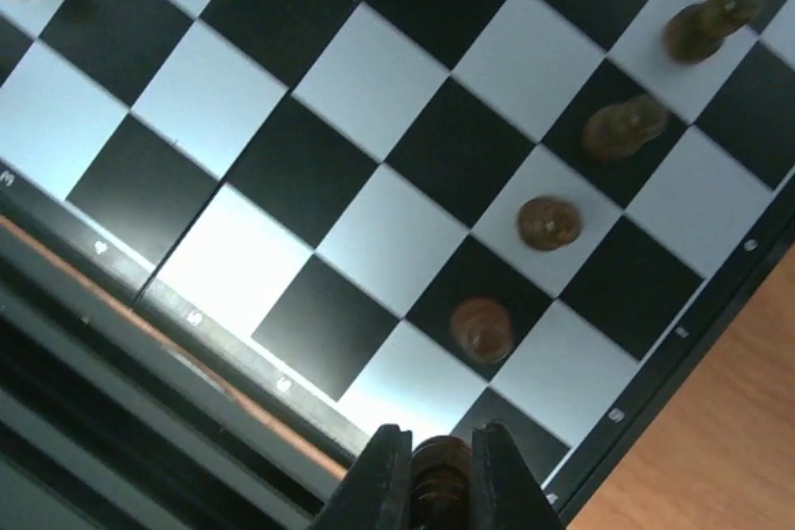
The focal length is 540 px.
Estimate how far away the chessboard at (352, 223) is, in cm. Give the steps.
Actual size ≈ 22.1 cm
Opposite edges: (21, 223), (787, 223)
Apparent size = 787 - 21 = 766 px
Distance from the camera = focal length * actual size / apparent size = 540 * 22.1 / 766 = 15.6 cm
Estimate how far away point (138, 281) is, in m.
0.152
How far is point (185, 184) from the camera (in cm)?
15.0
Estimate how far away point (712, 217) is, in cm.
15.5
